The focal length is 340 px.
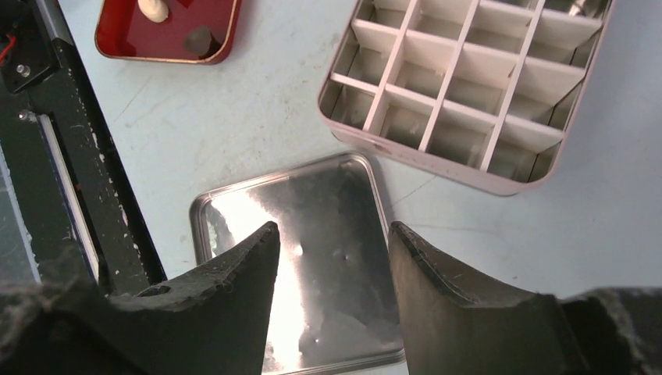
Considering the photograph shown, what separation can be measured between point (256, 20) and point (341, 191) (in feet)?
0.69

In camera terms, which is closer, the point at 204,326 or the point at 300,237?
the point at 204,326

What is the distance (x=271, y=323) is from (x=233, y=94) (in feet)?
0.76

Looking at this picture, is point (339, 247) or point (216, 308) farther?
point (339, 247)

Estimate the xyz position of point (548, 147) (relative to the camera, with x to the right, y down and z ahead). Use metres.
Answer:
(0.164, -0.031, 0.255)

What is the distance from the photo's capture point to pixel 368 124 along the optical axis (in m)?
0.26

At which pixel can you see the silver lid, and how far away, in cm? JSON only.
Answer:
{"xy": [311, 195], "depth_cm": 31.9}

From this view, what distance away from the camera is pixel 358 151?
1.029 feet

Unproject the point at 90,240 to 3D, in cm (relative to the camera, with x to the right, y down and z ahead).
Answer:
(-26.6, 5.7, 36.2)

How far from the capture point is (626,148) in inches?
10.62

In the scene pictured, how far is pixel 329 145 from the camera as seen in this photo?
322 mm

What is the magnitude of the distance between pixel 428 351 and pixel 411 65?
0.906ft

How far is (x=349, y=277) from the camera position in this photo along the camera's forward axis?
11.86 inches

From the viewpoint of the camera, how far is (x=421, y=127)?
0.984 ft

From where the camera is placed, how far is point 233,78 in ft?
1.17

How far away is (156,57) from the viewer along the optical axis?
1.239ft

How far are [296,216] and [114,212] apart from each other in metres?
0.21

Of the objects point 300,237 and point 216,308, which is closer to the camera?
point 216,308
